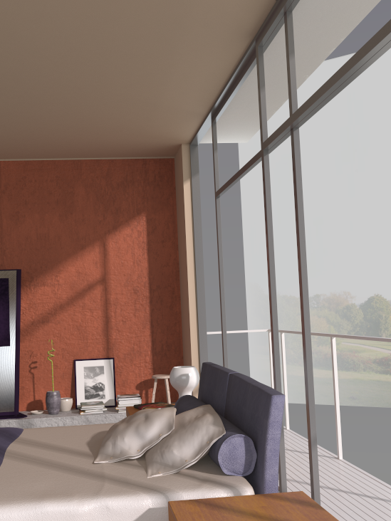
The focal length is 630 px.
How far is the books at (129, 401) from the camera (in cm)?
689.5
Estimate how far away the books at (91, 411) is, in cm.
687.0
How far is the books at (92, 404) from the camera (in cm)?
687.5
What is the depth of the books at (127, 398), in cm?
690.3
